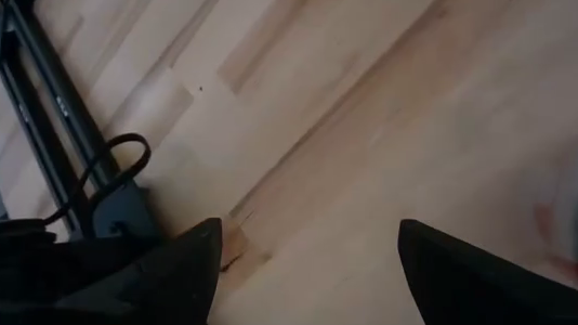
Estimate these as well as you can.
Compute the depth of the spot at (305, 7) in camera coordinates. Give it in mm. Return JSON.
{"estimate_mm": 243}
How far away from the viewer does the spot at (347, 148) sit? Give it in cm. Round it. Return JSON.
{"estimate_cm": 22}
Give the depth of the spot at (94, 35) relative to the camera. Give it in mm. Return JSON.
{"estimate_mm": 339}
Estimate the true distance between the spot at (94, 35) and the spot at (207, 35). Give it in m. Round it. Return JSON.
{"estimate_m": 0.14}
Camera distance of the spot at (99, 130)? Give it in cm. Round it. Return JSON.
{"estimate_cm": 32}
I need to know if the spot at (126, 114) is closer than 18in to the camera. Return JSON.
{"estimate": true}
